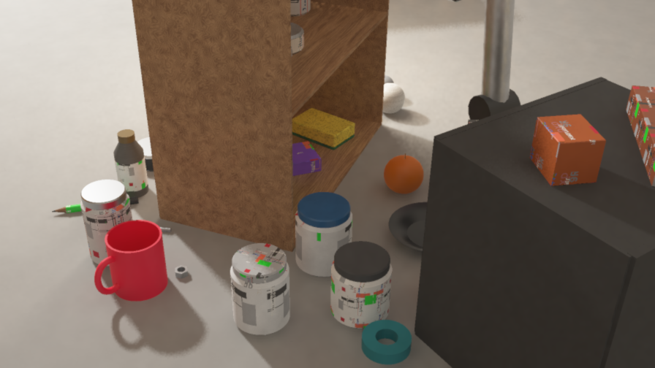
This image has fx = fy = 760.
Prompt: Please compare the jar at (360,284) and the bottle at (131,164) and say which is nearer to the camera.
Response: The jar

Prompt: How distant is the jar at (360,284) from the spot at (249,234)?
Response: 28.4 cm

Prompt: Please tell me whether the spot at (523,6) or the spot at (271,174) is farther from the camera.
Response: The spot at (523,6)

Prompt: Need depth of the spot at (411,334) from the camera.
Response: 107.3 cm

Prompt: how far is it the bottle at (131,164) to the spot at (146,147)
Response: 13.0 cm

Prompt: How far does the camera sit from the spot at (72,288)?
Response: 117.6 cm

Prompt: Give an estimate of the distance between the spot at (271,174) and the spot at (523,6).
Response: 139.2 cm

